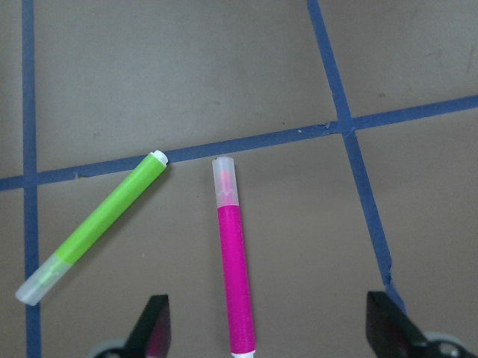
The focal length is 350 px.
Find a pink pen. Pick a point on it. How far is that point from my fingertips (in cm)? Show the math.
Where the fingertips would meet: pixel (266, 303), depth ≈ 16.0 cm
Pink pen: pixel (241, 335), depth ≈ 21.6 cm
Ahead = object depth - fingertip depth = 21.6 - 16.0 = 5.6 cm
Right of the fingertips ≈ -1.1 cm
Down from the fingertips ≈ 4.0 cm
Total distance = √(ahead² + right² + down²) = √(5.6² + (-1.1)² + 4.0²) = 7.0 cm
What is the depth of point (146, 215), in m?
0.25
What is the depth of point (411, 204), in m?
0.24
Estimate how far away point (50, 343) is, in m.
0.23
